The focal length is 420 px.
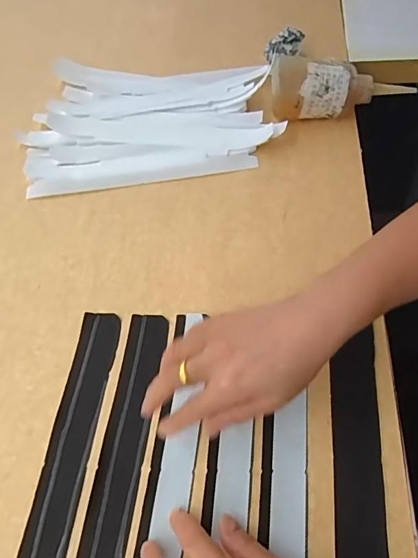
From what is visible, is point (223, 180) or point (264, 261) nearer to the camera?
point (264, 261)

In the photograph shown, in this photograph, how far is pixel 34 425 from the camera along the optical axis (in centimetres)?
38.7

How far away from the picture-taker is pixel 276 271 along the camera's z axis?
40.3 cm

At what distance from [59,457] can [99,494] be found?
4.7cm

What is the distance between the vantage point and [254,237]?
1.400 feet

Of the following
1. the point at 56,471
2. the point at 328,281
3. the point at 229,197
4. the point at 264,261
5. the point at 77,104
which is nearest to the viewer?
the point at 328,281

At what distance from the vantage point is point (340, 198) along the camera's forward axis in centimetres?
42.2

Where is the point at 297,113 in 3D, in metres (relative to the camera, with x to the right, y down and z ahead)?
(0.103, -0.188, 0.464)

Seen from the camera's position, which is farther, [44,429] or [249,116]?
[249,116]

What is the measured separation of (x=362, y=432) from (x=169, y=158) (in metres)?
0.359

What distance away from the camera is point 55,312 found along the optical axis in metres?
0.434

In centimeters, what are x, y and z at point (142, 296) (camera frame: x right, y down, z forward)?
(-5.9, 1.6, 42.4)

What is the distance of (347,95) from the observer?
0.444 m

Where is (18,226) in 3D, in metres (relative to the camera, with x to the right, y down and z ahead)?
(-0.195, -0.056, 0.490)

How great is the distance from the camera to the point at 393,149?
1.063 meters

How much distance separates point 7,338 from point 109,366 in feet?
0.344

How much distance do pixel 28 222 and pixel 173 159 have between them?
0.554ft

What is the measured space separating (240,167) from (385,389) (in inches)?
11.12

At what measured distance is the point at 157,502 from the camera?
13.27 inches

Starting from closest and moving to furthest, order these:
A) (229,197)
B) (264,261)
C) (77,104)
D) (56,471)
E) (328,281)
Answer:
(328,281) → (56,471) → (264,261) → (229,197) → (77,104)

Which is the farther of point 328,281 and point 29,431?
point 29,431

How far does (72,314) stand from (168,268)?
0.099 m

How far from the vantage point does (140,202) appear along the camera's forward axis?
47.6cm
